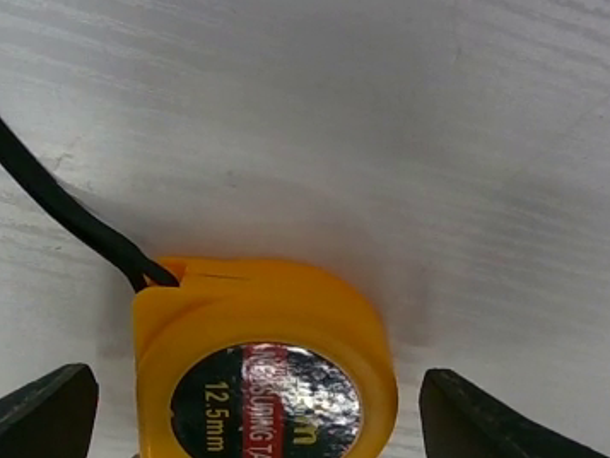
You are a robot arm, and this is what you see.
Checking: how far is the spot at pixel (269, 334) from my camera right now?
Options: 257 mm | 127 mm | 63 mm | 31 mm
127 mm
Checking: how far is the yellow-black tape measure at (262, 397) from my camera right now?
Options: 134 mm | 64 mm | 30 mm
134 mm
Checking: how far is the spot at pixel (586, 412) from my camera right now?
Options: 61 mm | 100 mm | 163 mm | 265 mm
163 mm
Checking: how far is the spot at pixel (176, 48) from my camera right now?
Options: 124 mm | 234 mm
124 mm
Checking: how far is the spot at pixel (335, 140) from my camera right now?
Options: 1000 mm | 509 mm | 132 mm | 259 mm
132 mm
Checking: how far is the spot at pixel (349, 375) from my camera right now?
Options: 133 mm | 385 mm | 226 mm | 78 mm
133 mm
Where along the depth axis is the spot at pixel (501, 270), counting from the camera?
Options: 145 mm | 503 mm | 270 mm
145 mm
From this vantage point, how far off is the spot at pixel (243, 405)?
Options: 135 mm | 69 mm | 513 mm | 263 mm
135 mm
